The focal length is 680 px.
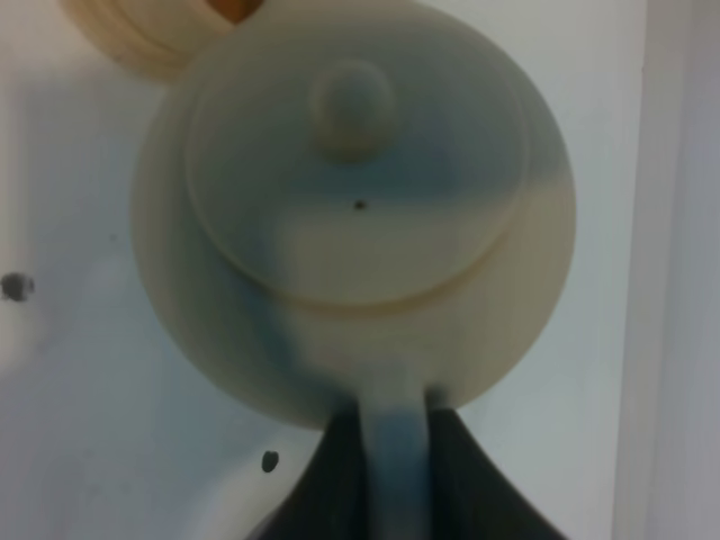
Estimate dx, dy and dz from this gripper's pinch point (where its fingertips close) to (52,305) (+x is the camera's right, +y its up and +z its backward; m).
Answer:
(-0.090, 0.020, -0.076)

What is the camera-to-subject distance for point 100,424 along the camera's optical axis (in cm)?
21.4

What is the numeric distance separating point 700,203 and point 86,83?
390mm

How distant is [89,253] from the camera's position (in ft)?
0.657

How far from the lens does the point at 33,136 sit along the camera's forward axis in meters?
0.184

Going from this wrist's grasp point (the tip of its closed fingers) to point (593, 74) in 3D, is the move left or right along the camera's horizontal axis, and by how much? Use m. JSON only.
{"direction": "right", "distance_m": 0.123}

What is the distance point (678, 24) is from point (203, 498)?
1.295ft

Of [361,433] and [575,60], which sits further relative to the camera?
[575,60]

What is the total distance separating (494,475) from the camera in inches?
3.69

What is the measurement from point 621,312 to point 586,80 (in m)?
0.155

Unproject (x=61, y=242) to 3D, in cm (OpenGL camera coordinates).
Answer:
(-8.5, 0.8, -19.4)

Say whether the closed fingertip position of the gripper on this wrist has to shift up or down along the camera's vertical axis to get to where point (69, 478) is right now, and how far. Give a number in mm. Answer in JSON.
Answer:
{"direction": "down", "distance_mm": 33}

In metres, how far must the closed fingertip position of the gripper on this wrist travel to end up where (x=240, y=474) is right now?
0.147

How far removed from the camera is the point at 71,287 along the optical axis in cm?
19.9

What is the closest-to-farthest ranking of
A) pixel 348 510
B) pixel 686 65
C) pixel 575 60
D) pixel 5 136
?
pixel 348 510 → pixel 5 136 → pixel 575 60 → pixel 686 65

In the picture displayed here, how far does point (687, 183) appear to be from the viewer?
45.1cm

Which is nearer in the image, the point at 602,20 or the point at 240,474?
the point at 240,474

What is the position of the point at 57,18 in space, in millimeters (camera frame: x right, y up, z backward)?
(-80, 66, -181)

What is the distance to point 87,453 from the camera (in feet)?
0.697

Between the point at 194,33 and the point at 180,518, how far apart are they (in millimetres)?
161

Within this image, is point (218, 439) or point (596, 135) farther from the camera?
point (596, 135)

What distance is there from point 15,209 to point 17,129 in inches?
0.82

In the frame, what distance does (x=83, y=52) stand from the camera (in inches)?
7.38

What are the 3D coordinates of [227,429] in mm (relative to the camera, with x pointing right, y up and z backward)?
(-49, -56, -247)

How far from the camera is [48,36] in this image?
18.1 centimetres

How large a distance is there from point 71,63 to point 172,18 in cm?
3.4

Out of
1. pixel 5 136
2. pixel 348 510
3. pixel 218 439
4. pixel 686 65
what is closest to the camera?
pixel 348 510
